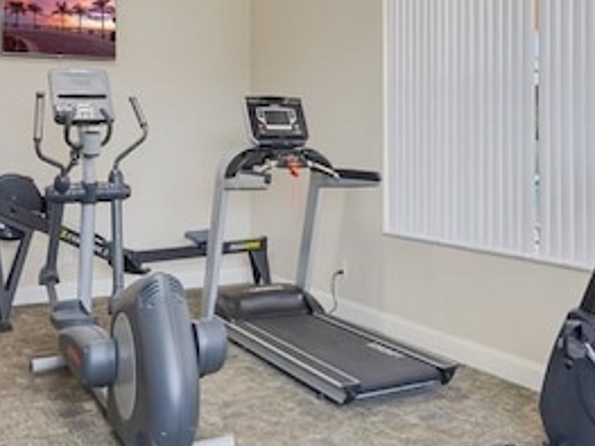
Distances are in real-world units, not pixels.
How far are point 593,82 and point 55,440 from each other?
9.15 feet

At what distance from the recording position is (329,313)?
5.24m

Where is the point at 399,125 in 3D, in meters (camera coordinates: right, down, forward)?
(0.63, -0.61, 4.79)

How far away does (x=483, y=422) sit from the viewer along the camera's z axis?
11.5ft

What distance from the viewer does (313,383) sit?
151 inches

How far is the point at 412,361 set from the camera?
13.2 feet

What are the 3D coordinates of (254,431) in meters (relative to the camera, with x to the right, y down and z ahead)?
(-0.18, 0.87, 3.44)

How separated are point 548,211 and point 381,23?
173 centimetres

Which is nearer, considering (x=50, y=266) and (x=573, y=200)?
(x=573, y=200)

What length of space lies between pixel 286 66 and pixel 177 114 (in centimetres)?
99

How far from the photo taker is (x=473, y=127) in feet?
13.8

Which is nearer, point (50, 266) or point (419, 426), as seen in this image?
point (419, 426)

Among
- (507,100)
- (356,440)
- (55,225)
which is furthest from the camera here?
(55,225)

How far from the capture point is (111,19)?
587 centimetres

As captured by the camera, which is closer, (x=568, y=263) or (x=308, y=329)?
(x=568, y=263)

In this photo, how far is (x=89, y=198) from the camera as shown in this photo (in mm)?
4364

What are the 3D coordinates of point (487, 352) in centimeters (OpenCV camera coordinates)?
(98, 65, 414)

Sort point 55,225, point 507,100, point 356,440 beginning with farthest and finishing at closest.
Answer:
point 55,225 → point 507,100 → point 356,440

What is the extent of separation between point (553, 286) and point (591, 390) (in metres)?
0.93

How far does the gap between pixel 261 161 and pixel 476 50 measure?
135cm

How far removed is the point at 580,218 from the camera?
3.63 m

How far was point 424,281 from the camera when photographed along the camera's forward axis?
461 cm

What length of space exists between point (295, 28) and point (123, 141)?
5.30ft
